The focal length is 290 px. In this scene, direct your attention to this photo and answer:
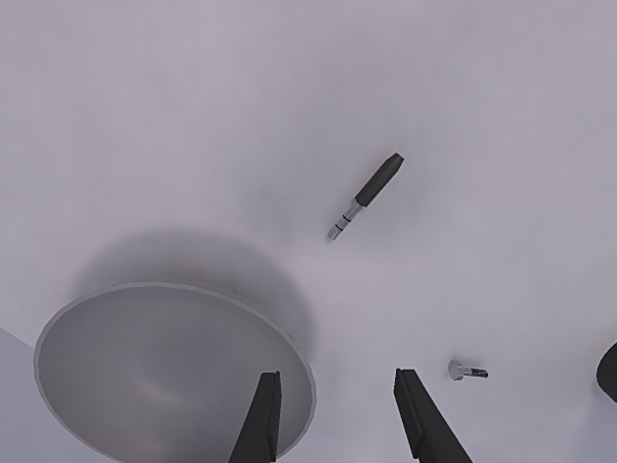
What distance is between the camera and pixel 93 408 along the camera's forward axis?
217mm

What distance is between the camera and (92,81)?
0.510 feet

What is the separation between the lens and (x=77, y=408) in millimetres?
209

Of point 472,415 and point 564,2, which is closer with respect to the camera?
point 564,2

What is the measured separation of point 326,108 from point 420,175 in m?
0.070

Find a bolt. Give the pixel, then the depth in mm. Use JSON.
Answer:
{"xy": [459, 372], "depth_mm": 222}

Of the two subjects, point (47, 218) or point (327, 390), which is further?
point (327, 390)

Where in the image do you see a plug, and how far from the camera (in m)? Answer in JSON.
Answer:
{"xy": [368, 193], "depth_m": 0.170}

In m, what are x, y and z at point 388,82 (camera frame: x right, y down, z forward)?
(0.044, -0.081, 0.155)

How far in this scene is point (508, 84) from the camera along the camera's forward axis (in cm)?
15.5

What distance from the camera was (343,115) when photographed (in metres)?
0.162

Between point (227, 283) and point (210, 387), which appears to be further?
point (210, 387)

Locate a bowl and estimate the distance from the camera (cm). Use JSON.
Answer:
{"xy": [168, 372], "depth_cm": 23.4}

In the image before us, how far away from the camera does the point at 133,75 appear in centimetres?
15.4

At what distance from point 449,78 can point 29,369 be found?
2.124 metres

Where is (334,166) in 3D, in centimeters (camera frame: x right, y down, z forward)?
(1.6, -3.9, 17.3)

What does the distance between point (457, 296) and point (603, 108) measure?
0.139 meters

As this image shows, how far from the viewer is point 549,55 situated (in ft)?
0.492

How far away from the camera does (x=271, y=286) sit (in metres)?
0.207

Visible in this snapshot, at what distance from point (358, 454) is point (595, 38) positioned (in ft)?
1.185
